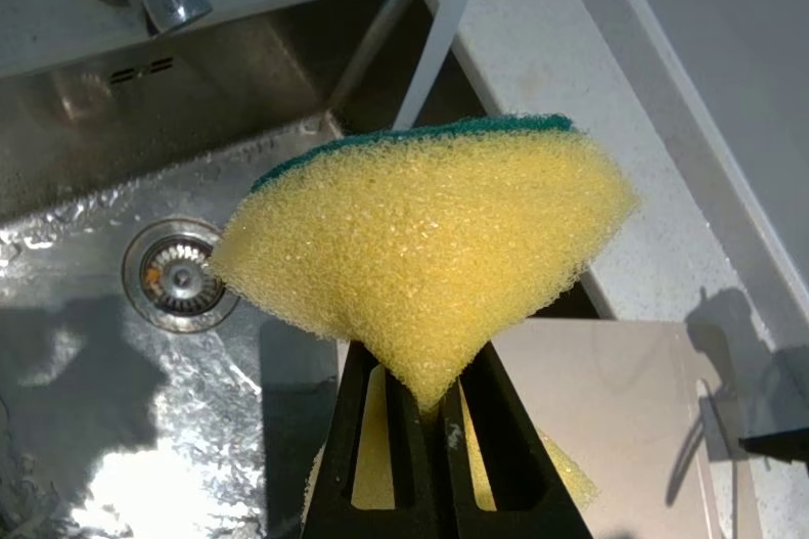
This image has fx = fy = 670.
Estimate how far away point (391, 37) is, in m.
0.555
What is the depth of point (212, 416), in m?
0.607
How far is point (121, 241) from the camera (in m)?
0.612
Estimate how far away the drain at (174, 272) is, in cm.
63.5
